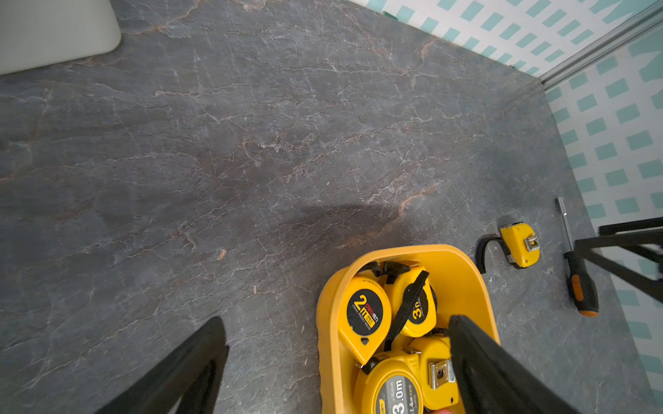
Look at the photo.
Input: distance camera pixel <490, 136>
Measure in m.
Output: Its depth is about 0.406 m.
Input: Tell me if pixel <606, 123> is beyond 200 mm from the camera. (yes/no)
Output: yes
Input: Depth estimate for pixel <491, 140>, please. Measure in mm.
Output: About 404 mm.
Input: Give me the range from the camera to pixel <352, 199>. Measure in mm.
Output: I'd estimate 258 mm.
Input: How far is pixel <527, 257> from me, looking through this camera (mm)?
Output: 330 mm from the camera.
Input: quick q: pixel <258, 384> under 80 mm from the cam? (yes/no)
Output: no
